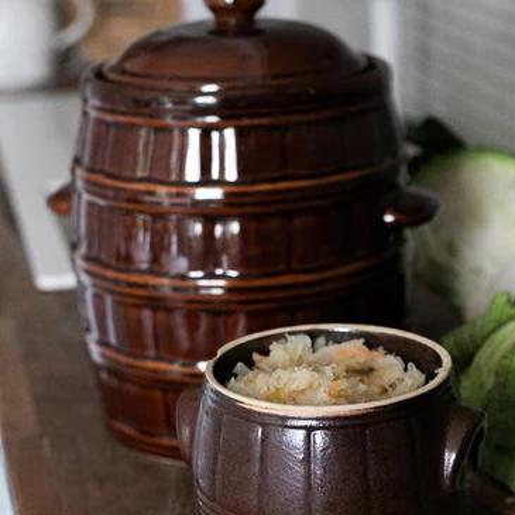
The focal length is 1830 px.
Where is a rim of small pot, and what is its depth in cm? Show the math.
Location: (329, 409)
Opposite edges: (208, 381), (450, 364)
Size in pixels = √((450 − 208)² + (381 − 364)²) = 243 px
Physical size ≈ 14.2 cm
Depth = focal length × physical size / size in pixels = 1830 × 14.2 / 243 = 106.9 cm
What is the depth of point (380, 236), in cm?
130.2
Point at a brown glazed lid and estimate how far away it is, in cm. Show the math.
Location: (236, 48)
Opposite edges: (103, 68), (366, 57)
Size in pixels = √((366 − 103)² + (68 − 57)²) = 263 px
Physical size ≈ 18.2 cm
Depth = focal length × physical size / size in pixels = 1830 × 18.2 / 263 = 126.6 cm
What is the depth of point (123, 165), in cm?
126.5
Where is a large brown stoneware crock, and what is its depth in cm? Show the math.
Location: (227, 199)
Opposite edges: (113, 432), (316, 30)
Size in pixels = √((316 − 113)² + (432 − 30)²) = 450 px
Physical size ≈ 31.2 cm
Depth = focal length × physical size / size in pixels = 1830 × 31.2 / 450 = 126.9 cm
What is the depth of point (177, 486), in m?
1.30
